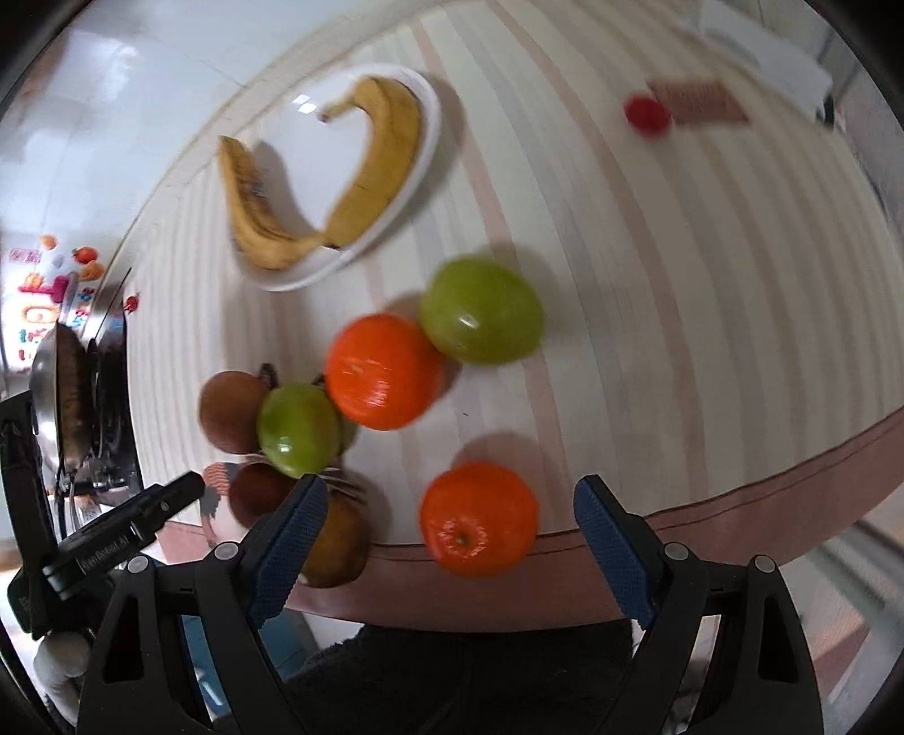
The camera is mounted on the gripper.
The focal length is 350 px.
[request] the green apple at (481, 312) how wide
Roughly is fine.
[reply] approximately 6 cm
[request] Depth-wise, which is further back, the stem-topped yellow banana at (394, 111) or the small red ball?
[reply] the stem-topped yellow banana
